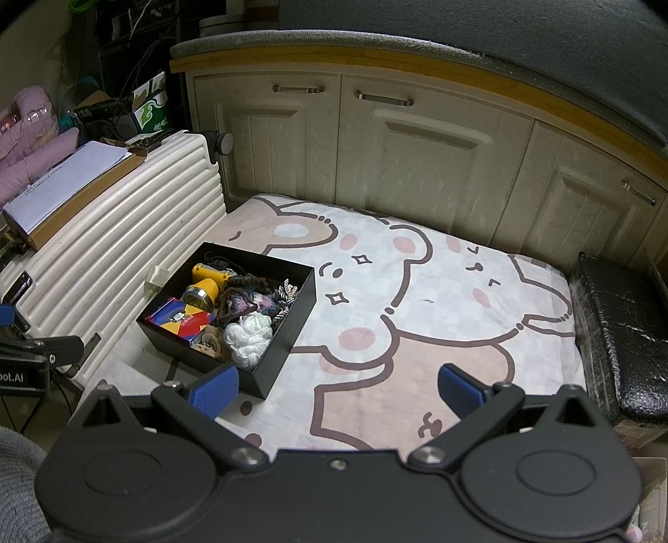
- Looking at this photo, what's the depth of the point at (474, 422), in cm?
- approx. 6.6 cm
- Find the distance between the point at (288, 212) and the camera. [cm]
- approx. 63.1 cm
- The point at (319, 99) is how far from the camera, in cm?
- approx. 50.9 cm
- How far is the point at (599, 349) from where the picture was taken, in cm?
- approx. 36.8 cm
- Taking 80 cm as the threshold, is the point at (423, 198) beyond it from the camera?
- no
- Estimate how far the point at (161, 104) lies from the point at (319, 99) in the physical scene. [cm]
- approx. 40.6 cm
